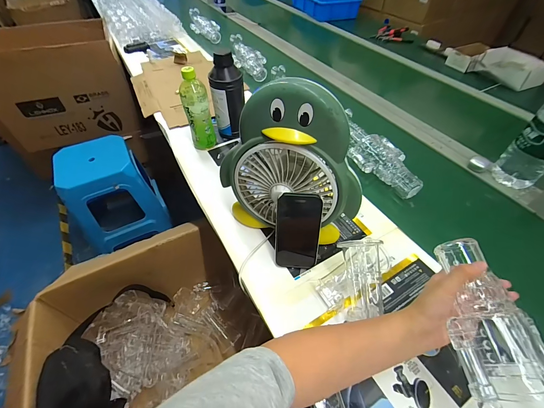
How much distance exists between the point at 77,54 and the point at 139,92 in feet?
1.25

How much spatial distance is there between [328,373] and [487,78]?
4.196 feet

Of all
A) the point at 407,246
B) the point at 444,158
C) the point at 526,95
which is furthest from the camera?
the point at 526,95

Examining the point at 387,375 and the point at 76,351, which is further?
the point at 76,351

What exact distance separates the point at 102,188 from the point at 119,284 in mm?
547

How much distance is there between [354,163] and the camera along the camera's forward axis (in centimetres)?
66.2

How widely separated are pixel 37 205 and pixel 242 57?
154.5 cm

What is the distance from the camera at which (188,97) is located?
619 millimetres

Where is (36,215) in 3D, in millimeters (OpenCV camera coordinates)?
(-1410, 67, 1560)

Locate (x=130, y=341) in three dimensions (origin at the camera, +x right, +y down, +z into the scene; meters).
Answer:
(-0.376, 0.366, 0.694)

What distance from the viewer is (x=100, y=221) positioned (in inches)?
60.14

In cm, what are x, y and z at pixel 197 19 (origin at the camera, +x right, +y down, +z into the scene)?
(-36.9, -91.9, 130.0)

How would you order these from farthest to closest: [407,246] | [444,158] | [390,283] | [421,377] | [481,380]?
1. [444,158]
2. [407,246]
3. [390,283]
4. [421,377]
5. [481,380]

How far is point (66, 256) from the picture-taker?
1.37m

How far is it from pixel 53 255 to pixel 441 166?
1847 millimetres

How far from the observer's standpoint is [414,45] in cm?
127.8

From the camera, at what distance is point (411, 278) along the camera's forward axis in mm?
482

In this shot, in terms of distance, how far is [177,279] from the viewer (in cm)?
79.9

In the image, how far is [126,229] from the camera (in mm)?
1239

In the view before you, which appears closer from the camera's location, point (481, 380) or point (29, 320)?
point (481, 380)

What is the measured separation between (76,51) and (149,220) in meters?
0.75

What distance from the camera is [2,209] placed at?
1.58 m
